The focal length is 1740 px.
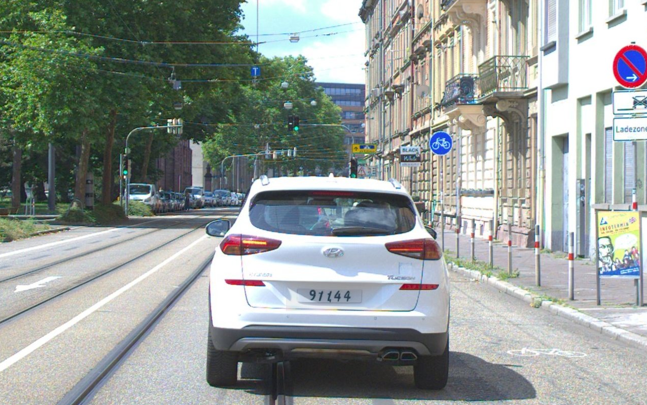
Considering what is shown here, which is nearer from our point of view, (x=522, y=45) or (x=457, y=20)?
(x=522, y=45)

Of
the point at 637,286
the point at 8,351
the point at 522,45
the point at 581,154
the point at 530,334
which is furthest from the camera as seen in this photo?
the point at 522,45

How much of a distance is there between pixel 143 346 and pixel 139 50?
56.5 m

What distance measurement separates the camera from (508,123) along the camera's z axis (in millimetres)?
53141

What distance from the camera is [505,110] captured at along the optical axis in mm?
49073

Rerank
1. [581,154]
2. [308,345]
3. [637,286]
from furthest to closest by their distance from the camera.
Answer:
[581,154] > [637,286] > [308,345]

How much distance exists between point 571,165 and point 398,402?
99.0 ft

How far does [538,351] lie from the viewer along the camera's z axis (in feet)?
56.1

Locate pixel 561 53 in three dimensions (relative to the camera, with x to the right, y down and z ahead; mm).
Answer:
(5688, -3545, 41679)

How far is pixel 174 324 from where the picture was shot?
64.3 ft

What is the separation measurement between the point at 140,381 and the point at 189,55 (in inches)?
2457

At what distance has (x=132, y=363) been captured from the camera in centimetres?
1530

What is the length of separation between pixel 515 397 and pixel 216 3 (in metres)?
66.0

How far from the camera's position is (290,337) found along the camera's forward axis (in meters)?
12.3

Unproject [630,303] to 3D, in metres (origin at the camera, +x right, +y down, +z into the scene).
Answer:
(4.17, 1.36, 23.61)

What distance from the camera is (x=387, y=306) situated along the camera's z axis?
12.2 metres

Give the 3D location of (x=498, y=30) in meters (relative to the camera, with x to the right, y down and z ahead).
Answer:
(5.65, -5.52, 56.24)

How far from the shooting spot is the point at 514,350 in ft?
57.0

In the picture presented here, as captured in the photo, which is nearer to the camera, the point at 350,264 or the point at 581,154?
the point at 350,264

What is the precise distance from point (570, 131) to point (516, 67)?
31.5 feet

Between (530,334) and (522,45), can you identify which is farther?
(522,45)

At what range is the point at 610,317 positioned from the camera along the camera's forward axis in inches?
832

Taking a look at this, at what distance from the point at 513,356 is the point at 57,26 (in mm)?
56927
